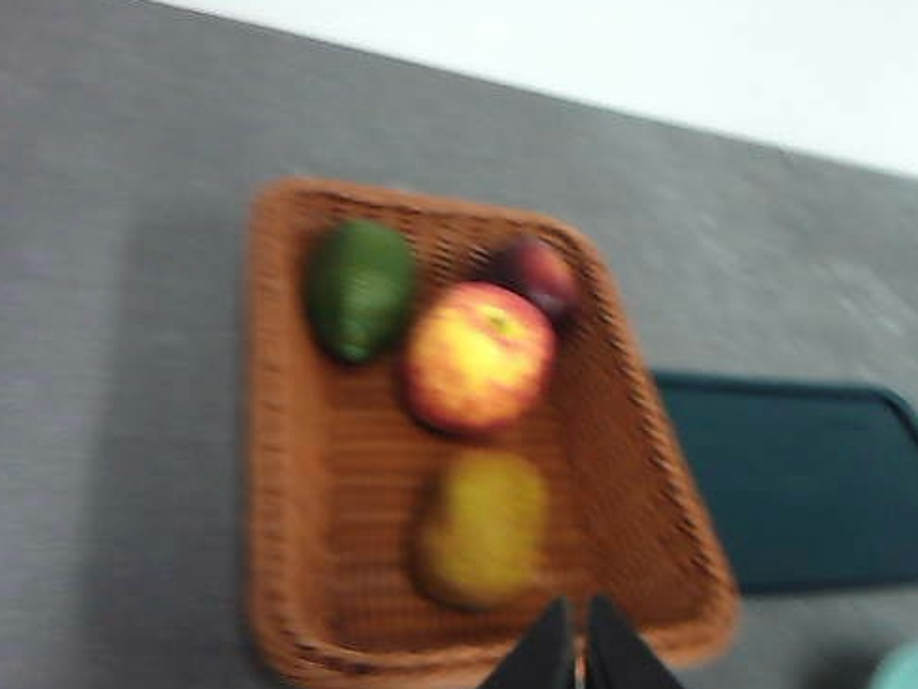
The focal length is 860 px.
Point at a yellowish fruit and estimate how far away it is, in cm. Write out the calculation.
Location: (480, 525)
Opposite edges: (480, 608), (485, 450)
Apparent size = sqrt((485 - 480)^2 + (608 - 450)^2) = 158 px
Actual size: about 6.7 cm
Distance = focal length * actual size / apparent size = 860 * 6.7 / 158 = 36.5 cm
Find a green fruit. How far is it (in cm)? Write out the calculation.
Location: (357, 289)
Opposite edges: (359, 218), (359, 363)
Apparent size = 363 - 218 = 145 px
Actual size: about 7.6 cm
Distance = focal length * actual size / apparent size = 860 * 7.6 / 145 = 45.1 cm
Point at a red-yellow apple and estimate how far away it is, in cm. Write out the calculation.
Location: (476, 353)
Opposite edges: (453, 431), (501, 288)
Apparent size = sqrt((501 - 453)^2 + (431 - 288)^2) = 151 px
Actual size: about 7.5 cm
Distance = focal length * actual size / apparent size = 860 * 7.5 / 151 = 42.7 cm
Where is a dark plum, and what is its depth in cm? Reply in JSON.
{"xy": [533, 274], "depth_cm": 45.5}
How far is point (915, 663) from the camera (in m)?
0.401
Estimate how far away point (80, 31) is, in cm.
58.4
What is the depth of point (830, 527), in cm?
51.2
